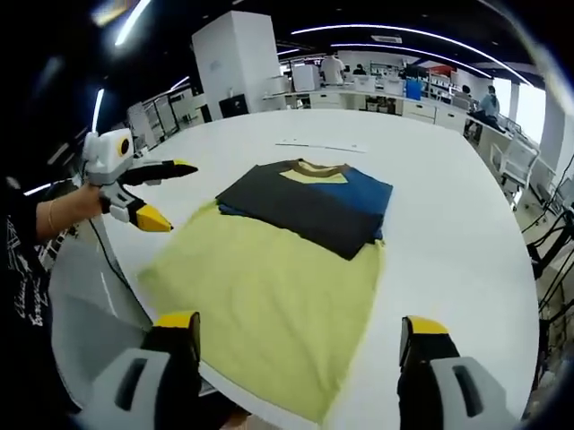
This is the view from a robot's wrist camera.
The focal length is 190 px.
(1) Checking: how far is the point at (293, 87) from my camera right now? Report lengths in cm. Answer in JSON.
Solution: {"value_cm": 204.1}
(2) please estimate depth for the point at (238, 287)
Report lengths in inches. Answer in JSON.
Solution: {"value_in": 9.1}
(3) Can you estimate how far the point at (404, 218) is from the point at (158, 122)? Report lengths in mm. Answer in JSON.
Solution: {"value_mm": 7266}
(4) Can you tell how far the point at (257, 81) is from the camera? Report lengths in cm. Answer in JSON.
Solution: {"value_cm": 220.4}
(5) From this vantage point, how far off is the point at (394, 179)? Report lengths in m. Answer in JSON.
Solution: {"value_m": 0.357}
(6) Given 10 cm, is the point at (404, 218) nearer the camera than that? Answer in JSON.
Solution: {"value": false}
